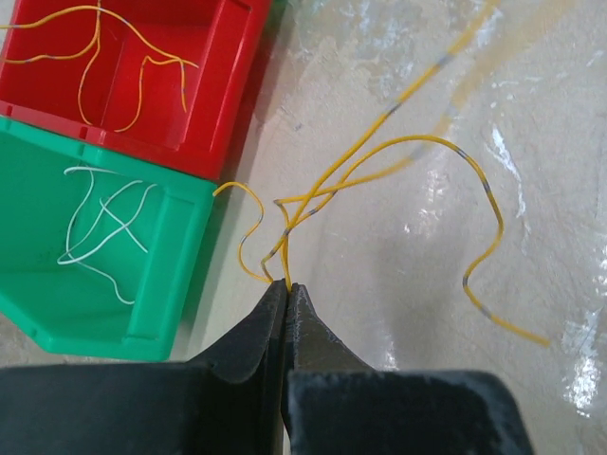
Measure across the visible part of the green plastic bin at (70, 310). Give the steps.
Actual span ≈ 11.9 cm
Edge pixels: (52, 352), (109, 150)
Span in the image = √((109 - 52)² + (352 - 150)²) = 210 px
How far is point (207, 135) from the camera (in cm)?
22.3
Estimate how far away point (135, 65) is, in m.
0.31
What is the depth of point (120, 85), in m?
0.31
